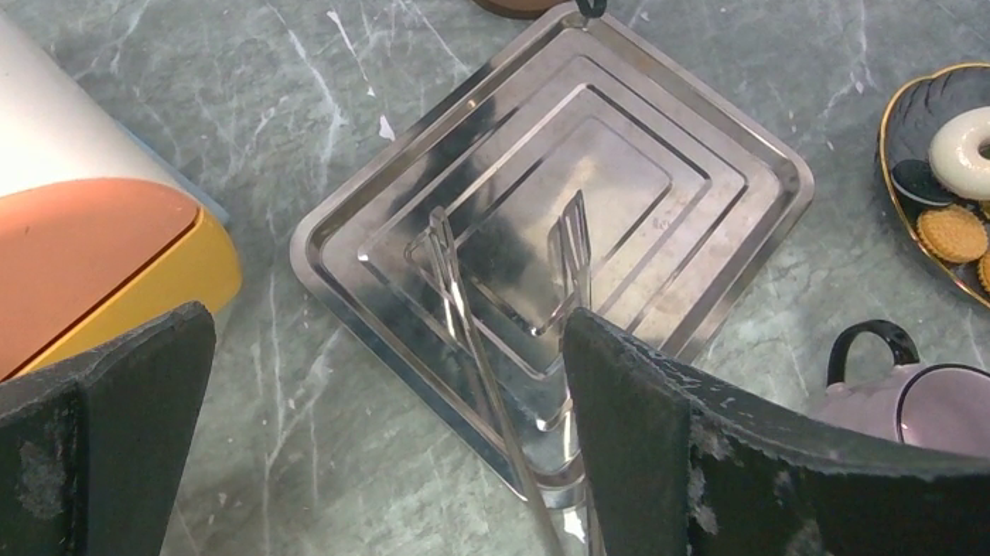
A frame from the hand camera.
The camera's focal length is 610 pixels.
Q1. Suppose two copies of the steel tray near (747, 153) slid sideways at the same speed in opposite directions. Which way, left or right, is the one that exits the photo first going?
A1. right

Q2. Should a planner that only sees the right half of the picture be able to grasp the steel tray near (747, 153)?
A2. yes

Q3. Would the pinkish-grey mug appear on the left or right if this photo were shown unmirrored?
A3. right

